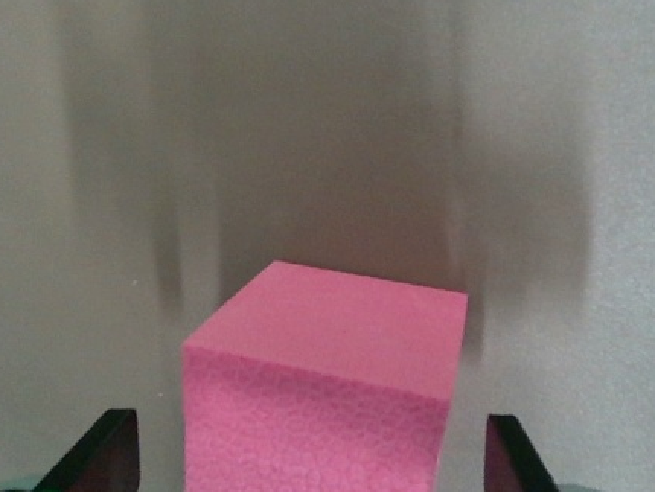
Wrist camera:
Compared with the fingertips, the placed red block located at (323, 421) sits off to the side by 0.5 cm to the right.
